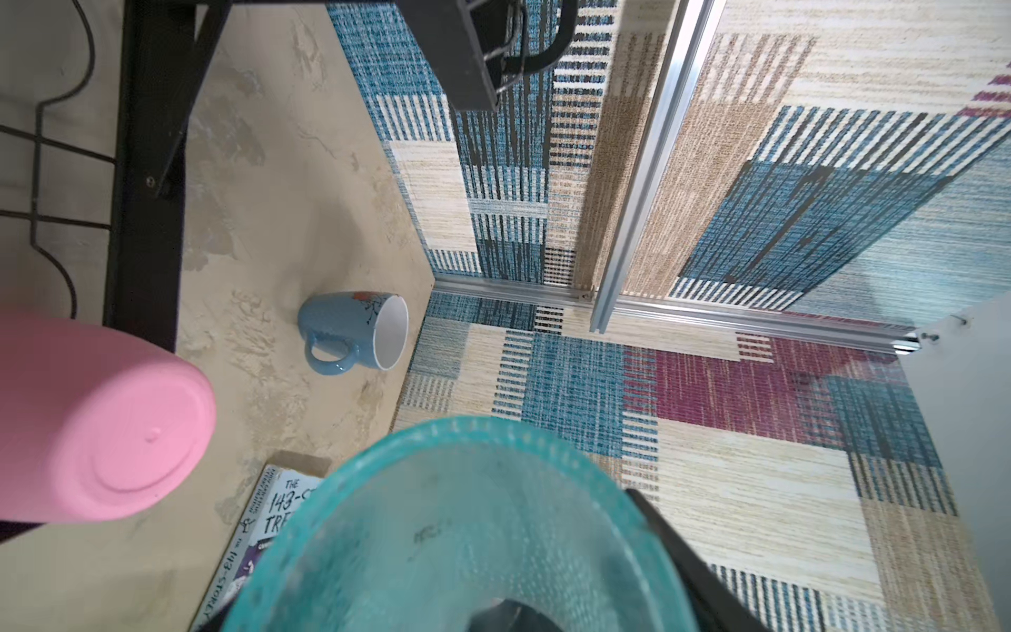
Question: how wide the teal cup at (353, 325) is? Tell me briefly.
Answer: Looks like 2.9 inches.

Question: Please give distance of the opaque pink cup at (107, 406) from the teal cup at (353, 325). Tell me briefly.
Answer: It comes to 9.4 inches.

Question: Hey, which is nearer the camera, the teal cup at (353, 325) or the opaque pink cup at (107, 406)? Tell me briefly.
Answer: The opaque pink cup is closest.

